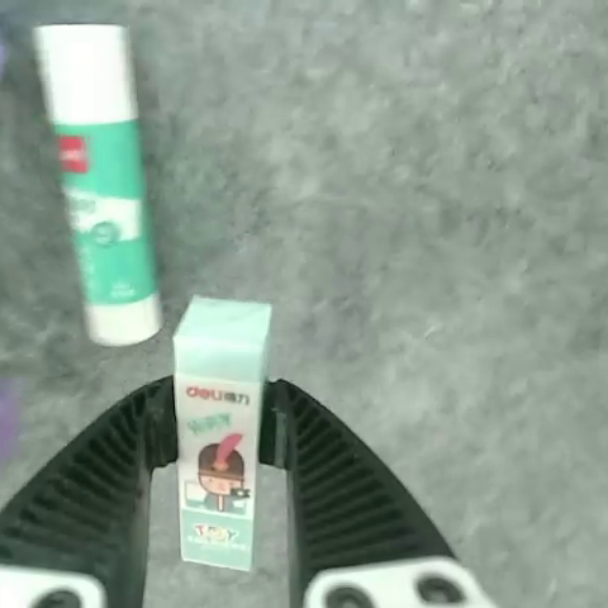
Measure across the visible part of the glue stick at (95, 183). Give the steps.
True size ≈ 2.0 cm
Edge pixels: (64, 188), (144, 176)
Apparent size = √((144 - 64)² + (188 - 176)²) = 81 px
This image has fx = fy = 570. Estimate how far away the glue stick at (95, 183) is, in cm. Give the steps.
Depth = focal length × true size / apparent size = 570 × 2.0 / 81 = 14.1 cm
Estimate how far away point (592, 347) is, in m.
0.179
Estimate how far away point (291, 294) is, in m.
0.174
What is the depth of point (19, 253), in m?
0.170
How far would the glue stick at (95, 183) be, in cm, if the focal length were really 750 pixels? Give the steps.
Depth = focal length × true size / apparent size = 750 × 2.0 / 81 = 18.5 cm
